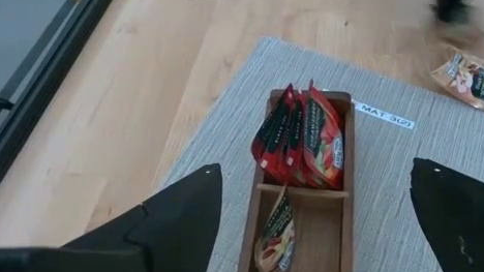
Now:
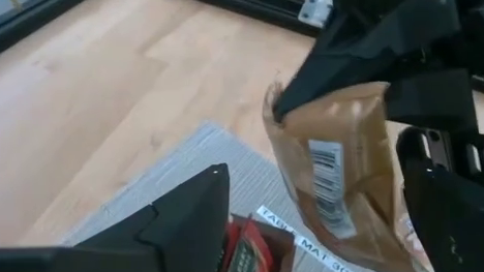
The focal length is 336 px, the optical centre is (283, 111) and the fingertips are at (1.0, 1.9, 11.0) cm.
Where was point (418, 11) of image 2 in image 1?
out of view
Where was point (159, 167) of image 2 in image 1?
[237, 79]
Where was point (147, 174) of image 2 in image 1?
[230, 87]
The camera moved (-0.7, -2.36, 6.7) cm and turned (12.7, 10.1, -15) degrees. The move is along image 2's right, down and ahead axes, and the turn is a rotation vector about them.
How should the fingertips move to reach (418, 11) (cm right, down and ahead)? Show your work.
In image 1: out of view, so can't triangulate
Depth by eye ≈ 12.3 cm
Right of the camera = (x - centre x) · depth / focal length = (418 - 283) · 12.3 / 336 = 4.9 cm
Down from the camera = (y - centre y) · depth / focal length = (11 - 111) · 12.3 / 336 = -3.7 cm
From the fingertips = (right, down, depth) - fingertips = (4.9, -3.7, 12.3) - (1.0, 1.9, 11.0) = (3.9, -5.6, 1.3) cm
Would the fingertips close on that exact spot? no
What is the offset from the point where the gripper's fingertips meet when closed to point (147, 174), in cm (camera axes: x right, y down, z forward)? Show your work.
In image 1: (230, 87)
Lens distortion: small
With the camera's turn undone = (230, 87) rotated by (-12.7, -10.1, 15) degrees = (166, 140)
Disparity in y = 140 - 174 = -34 px
Pixels from centre = 140 - 111 = 29 px
Depth = (focal length · move down - pixels from centre · move ahead) / disparity = (336 · (-2.36) - 29 · 6.7) / (-34) = (-792.96 - 194.3) / (-34) = -987.26 / (-34) = 29.0 cm
Right of the camera = (x - centre x) · depth / focal length = (147 - 283) · 29.0 / 336 = -11.7 cm
Down from the camera = (y - centre y) · depth / focal length = (174 - 111) · 29.0 / 336 = 5.4 cm
From the fingertips = (right, down, depth) - fingertips = (-11.7, 5.4, 29.0) - (1.0, 1.9, 11.0) = (-12.7, 3.5, 18.0) cm
Would the fingertips close on that exact spot? no
